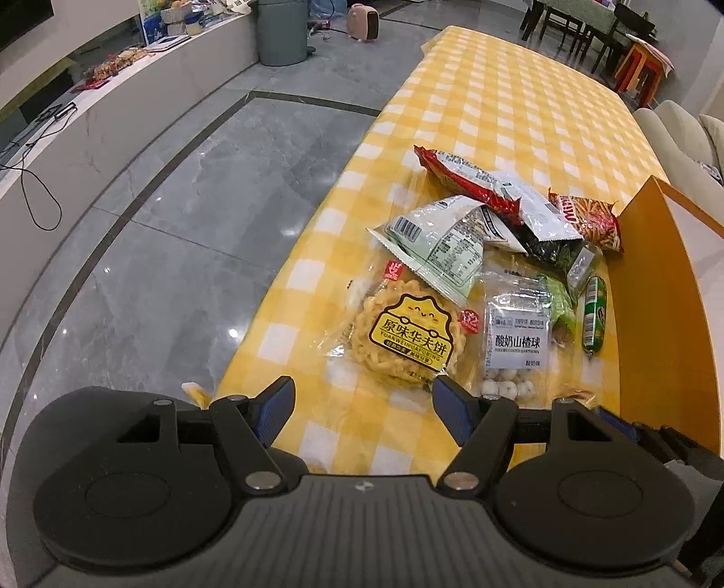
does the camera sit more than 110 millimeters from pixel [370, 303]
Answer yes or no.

Yes.

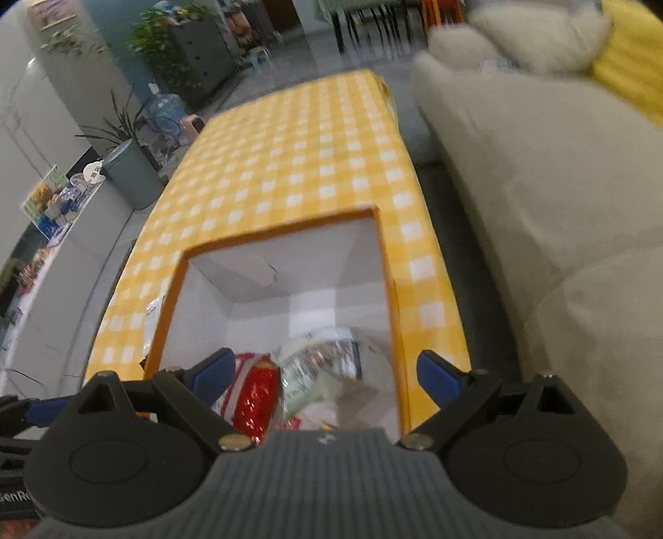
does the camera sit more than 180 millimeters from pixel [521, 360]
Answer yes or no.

Yes.

